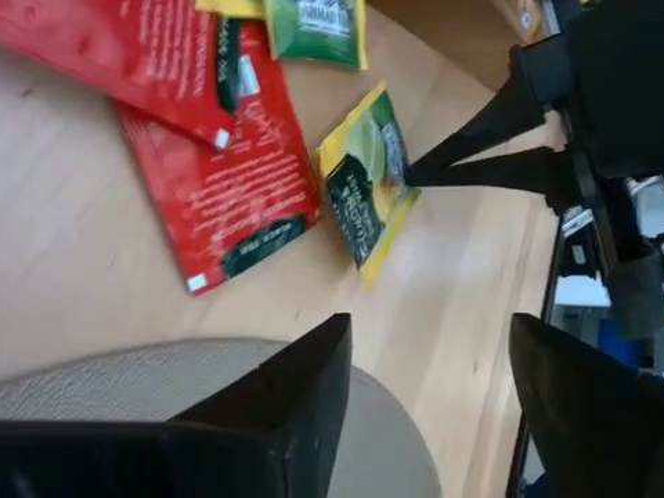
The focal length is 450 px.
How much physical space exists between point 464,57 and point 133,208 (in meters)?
0.225

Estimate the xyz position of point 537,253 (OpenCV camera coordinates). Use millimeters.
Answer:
(207, 5, 433)

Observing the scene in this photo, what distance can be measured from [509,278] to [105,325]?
32.1 centimetres

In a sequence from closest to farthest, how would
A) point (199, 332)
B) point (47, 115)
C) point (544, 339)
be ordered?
1. point (544, 339)
2. point (47, 115)
3. point (199, 332)

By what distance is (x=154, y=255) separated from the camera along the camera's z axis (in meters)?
0.132

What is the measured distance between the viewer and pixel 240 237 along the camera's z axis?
0.150 meters

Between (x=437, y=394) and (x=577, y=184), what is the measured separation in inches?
5.97

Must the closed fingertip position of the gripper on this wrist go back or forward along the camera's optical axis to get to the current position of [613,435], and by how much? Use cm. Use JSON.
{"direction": "back", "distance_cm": 4.6}

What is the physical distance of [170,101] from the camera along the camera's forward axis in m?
0.127

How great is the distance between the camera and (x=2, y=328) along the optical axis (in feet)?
0.347

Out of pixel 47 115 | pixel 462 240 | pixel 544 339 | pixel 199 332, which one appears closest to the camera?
pixel 544 339

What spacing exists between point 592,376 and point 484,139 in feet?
0.483

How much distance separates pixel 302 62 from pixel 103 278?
11.0 centimetres

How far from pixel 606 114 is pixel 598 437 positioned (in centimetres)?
13.4

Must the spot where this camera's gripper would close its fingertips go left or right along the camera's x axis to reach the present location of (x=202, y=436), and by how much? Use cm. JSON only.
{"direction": "left", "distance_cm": 3.5}

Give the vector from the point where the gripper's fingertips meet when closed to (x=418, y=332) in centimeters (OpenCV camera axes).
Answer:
(2.8, 2.7, 14.0)

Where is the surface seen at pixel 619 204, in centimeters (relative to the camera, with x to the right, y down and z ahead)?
(12.3, -1.9, 18.0)

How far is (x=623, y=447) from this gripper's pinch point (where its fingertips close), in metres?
0.053

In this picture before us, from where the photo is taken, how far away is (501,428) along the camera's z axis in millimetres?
349

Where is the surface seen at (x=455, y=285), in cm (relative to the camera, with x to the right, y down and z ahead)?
(8.1, 2.4, 28.7)

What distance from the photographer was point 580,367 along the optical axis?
0.234ft

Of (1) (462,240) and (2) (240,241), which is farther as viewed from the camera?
(1) (462,240)

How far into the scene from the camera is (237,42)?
0.480 feet

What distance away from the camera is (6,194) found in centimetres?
10.7

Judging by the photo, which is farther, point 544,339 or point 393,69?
point 393,69

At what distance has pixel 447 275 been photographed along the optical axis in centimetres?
27.6

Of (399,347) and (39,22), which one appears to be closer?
(39,22)
